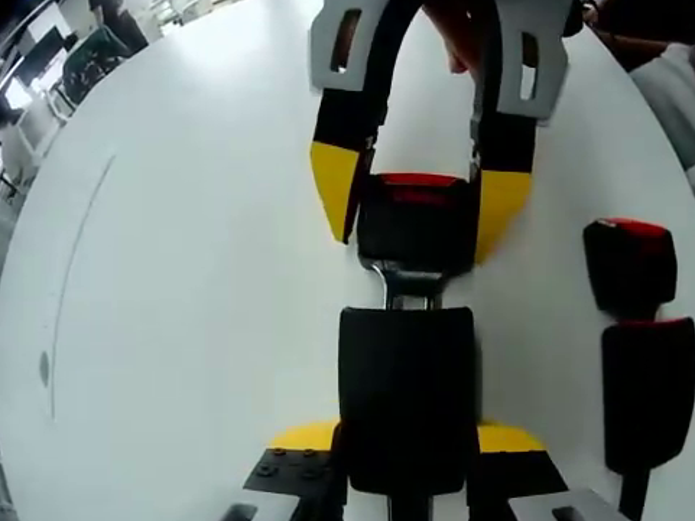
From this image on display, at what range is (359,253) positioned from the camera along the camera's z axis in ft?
0.441

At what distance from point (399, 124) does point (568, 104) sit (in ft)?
0.452

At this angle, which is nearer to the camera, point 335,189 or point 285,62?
point 335,189

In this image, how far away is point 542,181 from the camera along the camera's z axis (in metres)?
0.149

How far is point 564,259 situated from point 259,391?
17.2 cm

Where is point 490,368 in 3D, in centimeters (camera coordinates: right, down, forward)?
(6.4, 5.0, 12.2)

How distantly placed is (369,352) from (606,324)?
125mm

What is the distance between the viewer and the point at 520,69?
0.080m

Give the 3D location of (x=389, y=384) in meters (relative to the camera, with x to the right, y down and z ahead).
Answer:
(0.013, 0.043, 0.098)

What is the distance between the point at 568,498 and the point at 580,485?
0.321 ft

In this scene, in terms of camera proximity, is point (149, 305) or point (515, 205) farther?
point (149, 305)

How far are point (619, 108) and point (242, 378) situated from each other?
34.2cm

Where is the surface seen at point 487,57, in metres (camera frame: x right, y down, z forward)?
(0.045, -0.073, 0.082)

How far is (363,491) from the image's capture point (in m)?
0.092

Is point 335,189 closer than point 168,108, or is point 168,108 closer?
point 335,189

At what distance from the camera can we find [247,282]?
0.163m

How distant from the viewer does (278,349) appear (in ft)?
0.479

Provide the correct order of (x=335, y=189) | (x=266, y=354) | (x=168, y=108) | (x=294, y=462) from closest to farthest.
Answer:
(x=294, y=462)
(x=335, y=189)
(x=266, y=354)
(x=168, y=108)

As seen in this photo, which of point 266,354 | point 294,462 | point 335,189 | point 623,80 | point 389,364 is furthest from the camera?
point 623,80

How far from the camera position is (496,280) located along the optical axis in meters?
0.135

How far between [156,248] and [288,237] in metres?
0.108

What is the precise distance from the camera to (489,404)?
0.380ft

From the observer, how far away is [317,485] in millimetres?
63
